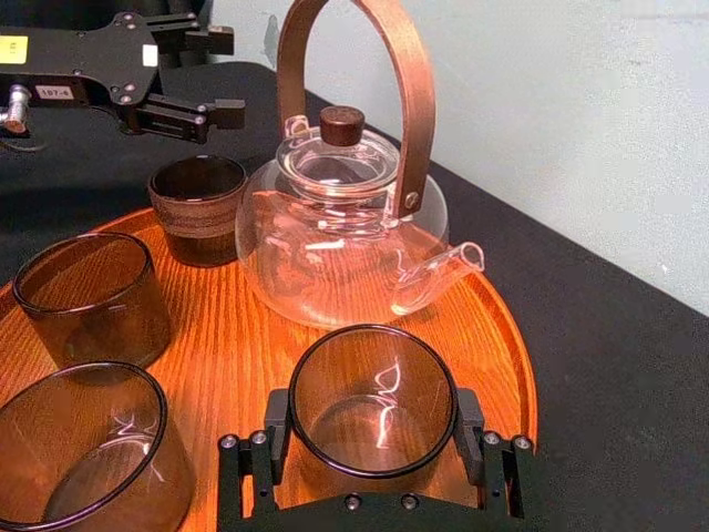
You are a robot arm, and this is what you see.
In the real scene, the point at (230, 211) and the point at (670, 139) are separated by 309 mm, point to point.
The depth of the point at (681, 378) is 273 mm.
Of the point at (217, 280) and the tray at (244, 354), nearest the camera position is the tray at (244, 354).
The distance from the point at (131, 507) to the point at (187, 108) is 220 mm.
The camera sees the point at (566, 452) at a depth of 231 mm.
